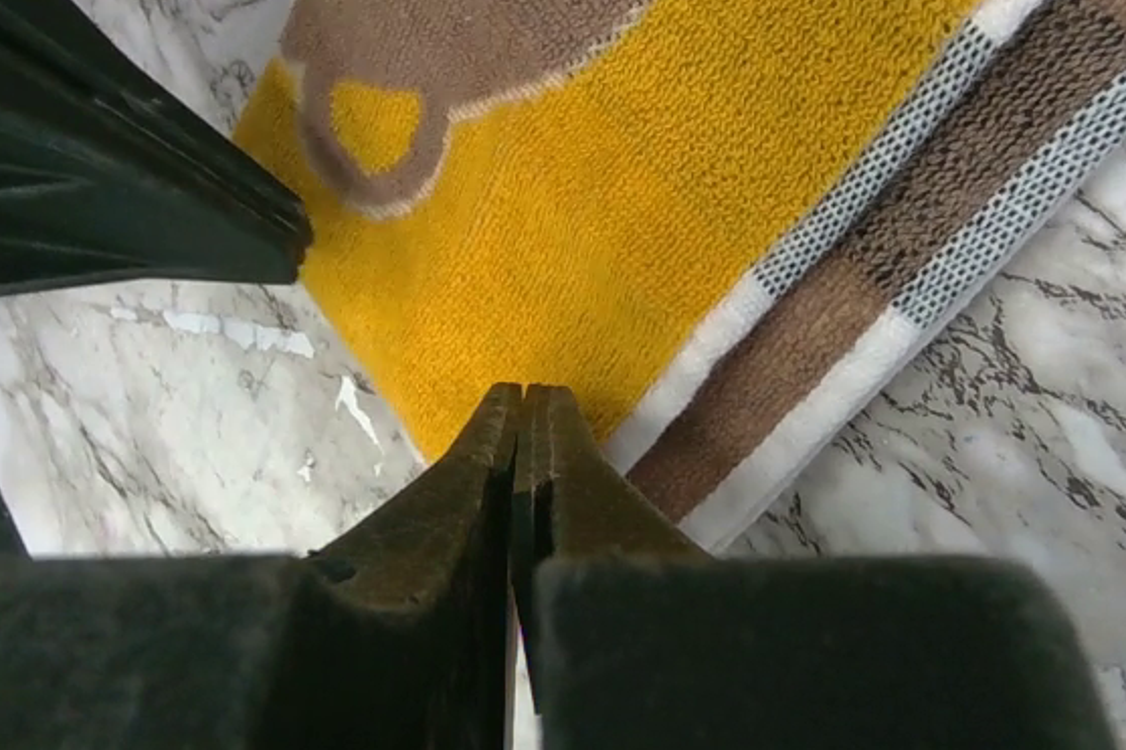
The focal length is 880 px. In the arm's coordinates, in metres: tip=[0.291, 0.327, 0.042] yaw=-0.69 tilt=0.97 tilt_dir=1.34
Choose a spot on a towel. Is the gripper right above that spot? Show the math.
Towel: pixel (722, 51)
Spot straight below the gripper: (606, 379)
Gap right in the picture ~ 0.032 m
Gap up in the picture ~ 0.056 m
Picture right, in the arm's axes = (cos(yaw), sin(yaw)) = (cos(-0.69), sin(-0.69)) = (0.771, -0.637)
Picture up, in the arm's axes = (-sin(yaw), cos(yaw)) = (0.637, 0.771)
Move = gap right * picture right + gap up * picture up = 0.032 * (0.771, -0.637) + 0.056 * (0.637, 0.771) = (0.060, 0.023) m
Goal = tip + move = (0.291, 0.327) + (0.060, 0.023) = (0.351, 0.350) m
Distance to move = sqrt(0.060**2 + 0.023**2) = 0.064 m
Lined up (within 0.02 m)? 0.064 >= 0.02, so no
